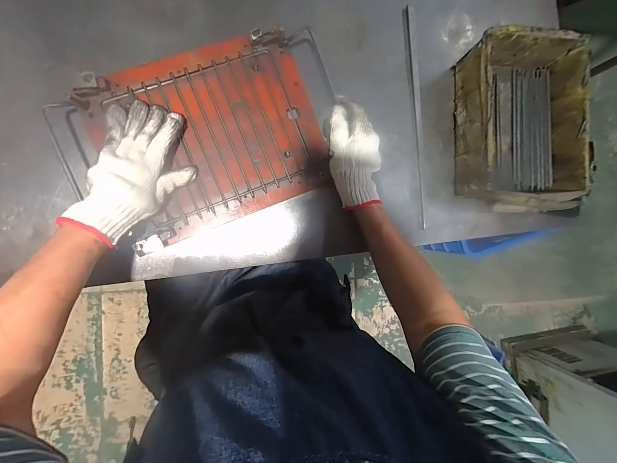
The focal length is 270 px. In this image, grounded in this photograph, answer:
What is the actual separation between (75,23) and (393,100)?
18.15 inches

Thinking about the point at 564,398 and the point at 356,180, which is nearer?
the point at 356,180

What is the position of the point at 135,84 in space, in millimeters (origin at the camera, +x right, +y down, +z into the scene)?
(-237, -202, 372)

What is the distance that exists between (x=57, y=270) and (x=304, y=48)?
41.9 cm

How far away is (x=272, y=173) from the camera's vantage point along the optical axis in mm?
405

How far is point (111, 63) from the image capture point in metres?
0.381

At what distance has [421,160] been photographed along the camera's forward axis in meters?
0.448

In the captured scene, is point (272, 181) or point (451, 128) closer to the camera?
point (272, 181)

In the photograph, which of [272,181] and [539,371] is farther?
[539,371]

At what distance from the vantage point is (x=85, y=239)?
0.968ft

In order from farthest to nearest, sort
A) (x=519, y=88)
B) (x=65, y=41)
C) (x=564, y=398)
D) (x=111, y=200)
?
(x=564, y=398), (x=519, y=88), (x=65, y=41), (x=111, y=200)

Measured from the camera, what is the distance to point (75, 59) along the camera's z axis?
0.371 meters

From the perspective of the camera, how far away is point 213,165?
15.46 inches

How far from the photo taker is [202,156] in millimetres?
389

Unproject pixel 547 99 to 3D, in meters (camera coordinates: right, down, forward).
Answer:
(0.401, -0.222, 0.456)

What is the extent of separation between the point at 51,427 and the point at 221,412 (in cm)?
130.3

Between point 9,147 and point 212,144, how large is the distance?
0.851ft

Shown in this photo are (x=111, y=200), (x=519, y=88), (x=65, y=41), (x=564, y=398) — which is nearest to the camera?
(x=111, y=200)

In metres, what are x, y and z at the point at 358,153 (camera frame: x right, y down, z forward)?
(0.066, -0.103, 0.358)

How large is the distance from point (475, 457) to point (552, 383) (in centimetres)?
119.7

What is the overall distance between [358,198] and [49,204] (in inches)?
16.90

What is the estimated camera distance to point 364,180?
1.255ft

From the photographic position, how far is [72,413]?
3.271ft
